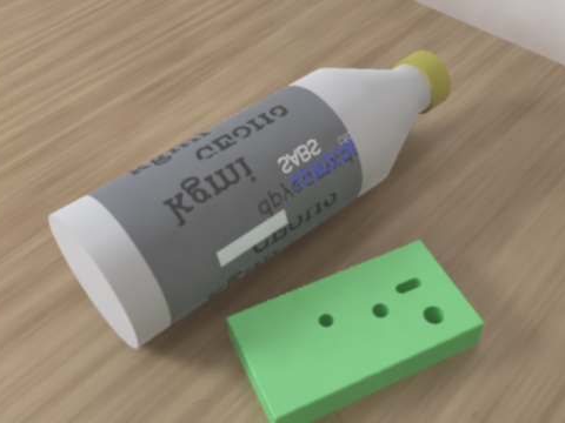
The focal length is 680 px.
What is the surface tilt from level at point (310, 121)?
approximately 20 degrees

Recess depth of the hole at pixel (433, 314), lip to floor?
approximately 11 mm

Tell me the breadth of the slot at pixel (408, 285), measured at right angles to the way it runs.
approximately 5 mm

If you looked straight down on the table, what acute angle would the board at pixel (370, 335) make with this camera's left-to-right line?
approximately 24 degrees

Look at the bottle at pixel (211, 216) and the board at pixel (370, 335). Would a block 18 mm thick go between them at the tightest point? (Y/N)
N

